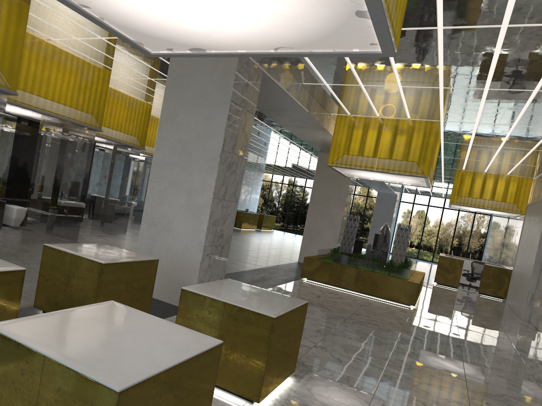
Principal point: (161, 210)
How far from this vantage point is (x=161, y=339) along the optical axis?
148 inches

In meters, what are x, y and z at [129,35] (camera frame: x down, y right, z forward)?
(-2.13, -0.38, 5.51)

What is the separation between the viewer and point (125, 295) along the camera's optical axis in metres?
7.26

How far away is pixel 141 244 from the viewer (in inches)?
395

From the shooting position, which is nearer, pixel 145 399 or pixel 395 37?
pixel 145 399

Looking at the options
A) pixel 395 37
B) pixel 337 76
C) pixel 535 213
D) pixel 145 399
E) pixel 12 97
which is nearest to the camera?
pixel 145 399

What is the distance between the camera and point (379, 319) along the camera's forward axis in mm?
11878

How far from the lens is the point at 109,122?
17.9 meters

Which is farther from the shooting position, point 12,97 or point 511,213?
point 511,213

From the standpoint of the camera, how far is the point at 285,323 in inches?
224

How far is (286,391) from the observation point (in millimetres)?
6041

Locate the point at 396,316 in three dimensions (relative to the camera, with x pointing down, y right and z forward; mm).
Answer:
(2985, 6564, 12643)

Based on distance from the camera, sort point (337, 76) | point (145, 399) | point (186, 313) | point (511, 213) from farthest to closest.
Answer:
point (511, 213)
point (337, 76)
point (186, 313)
point (145, 399)

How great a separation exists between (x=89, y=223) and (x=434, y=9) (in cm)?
1716

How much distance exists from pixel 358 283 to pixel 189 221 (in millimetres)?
8657

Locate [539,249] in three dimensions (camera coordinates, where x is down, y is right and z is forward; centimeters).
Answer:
(143, 1351, 1616)

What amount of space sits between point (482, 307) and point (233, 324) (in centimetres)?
1681

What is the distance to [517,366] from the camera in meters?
9.56

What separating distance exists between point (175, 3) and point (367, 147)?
12.6 metres

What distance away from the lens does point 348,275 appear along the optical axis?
15382mm

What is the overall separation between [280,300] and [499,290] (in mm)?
21052

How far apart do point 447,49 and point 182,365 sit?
8.42 meters

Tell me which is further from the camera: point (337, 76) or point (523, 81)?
point (337, 76)
